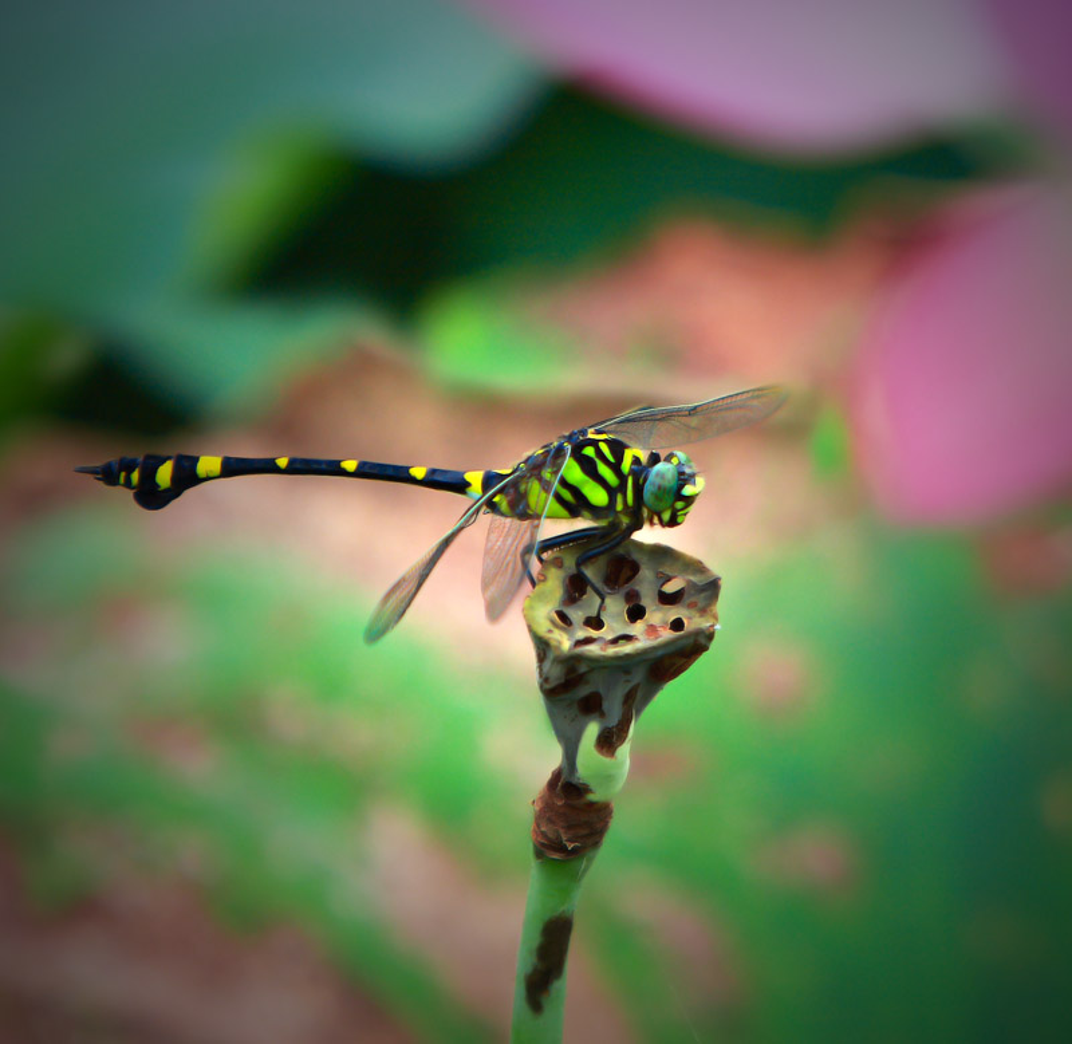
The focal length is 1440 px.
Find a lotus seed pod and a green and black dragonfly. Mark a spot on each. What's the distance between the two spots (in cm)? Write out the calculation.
Lotus seed pod: at (617, 639), depth ≈ 14.7 cm
Green and black dragonfly: at (515, 493), depth ≈ 18.4 cm
Difference in the image plane ≈ 1.9 cm
Depth difference = 18.4 - 14.7 = 3.7 cm
Distance = √(difference in the image plane² + depth difference²) = √(1.9² + 3.7²) = 4.2 cm
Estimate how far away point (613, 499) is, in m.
0.177
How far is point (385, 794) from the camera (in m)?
0.276
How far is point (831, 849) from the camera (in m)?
0.276
